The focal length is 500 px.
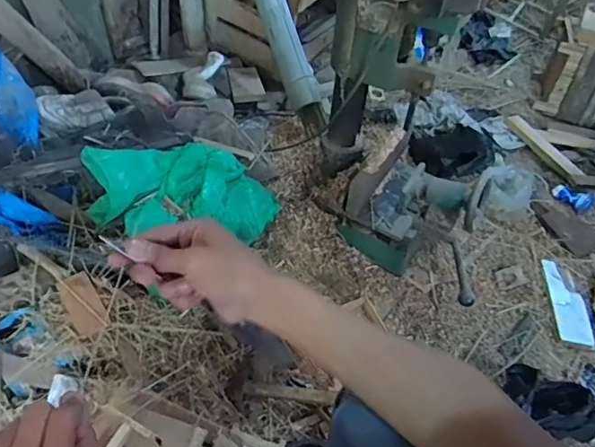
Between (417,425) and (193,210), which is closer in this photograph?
(417,425)

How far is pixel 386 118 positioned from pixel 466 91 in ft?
1.682

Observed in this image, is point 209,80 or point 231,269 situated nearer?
point 231,269

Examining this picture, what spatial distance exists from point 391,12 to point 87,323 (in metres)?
0.738

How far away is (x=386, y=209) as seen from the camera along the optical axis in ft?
3.334

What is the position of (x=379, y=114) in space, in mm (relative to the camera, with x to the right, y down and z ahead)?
(236, -316, 1442)

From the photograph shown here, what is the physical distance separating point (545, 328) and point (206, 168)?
798 millimetres

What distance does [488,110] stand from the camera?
162.9 centimetres

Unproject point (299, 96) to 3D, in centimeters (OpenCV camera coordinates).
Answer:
(0.5, -34.2, 134.2)

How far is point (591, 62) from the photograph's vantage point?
4.978 ft

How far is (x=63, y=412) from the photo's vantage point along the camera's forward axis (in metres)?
0.313

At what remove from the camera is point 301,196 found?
3.784 feet

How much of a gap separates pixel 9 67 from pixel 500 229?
1233 millimetres

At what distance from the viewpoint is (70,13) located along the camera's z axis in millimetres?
1394

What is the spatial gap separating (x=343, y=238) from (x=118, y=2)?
3.455 feet

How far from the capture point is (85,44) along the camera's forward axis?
1466 millimetres

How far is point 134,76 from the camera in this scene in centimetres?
153.3

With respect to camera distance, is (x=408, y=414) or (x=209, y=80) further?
(x=209, y=80)

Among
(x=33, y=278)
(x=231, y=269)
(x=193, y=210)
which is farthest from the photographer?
(x=193, y=210)

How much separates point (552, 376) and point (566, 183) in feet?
2.130

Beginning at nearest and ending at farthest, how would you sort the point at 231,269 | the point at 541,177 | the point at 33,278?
the point at 231,269
the point at 33,278
the point at 541,177

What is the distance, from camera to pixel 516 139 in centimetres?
152.6

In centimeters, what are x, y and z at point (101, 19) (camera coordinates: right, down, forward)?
(-58.6, -61.1, 150.0)
